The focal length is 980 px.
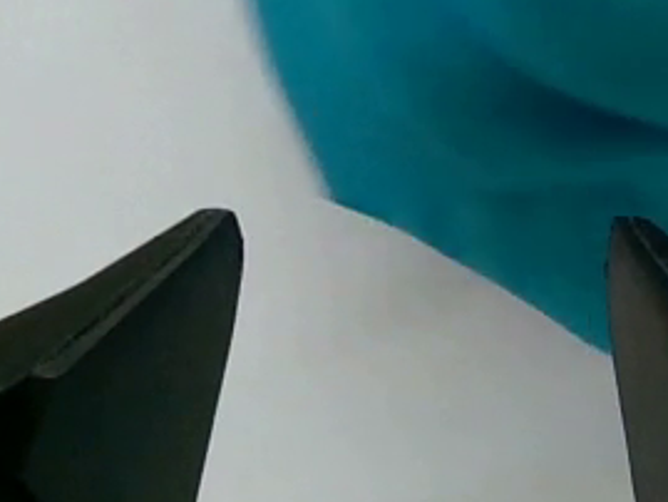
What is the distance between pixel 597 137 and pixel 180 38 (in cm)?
10.9

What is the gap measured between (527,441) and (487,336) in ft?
0.13

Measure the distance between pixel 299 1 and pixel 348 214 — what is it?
61 millimetres

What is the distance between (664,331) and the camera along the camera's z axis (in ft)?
0.33

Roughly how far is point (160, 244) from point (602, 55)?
0.12 meters

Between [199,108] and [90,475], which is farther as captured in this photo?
[199,108]

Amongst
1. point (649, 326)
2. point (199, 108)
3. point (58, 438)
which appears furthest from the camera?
point (199, 108)

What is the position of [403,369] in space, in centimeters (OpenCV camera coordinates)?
(2.1, 3.4, 29.1)

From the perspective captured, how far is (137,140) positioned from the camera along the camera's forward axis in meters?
0.27

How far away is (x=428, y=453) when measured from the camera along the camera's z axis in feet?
1.01

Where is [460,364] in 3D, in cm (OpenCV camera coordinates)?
(3.7, 3.2, 28.3)

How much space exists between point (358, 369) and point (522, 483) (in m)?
0.06

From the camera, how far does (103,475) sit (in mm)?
102

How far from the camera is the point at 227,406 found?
0.32 metres

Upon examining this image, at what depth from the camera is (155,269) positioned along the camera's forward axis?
0.398ft

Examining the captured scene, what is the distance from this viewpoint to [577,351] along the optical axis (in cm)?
26.8

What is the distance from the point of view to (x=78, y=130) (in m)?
0.28

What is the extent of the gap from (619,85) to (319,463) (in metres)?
0.17

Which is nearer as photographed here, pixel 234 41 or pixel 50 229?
pixel 234 41

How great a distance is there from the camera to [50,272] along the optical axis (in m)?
0.31

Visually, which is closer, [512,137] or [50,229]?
[512,137]

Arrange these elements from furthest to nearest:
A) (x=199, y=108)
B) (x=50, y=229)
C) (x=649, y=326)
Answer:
1. (x=50, y=229)
2. (x=199, y=108)
3. (x=649, y=326)

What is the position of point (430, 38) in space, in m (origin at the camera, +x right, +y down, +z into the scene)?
(0.023, -0.050, 0.228)
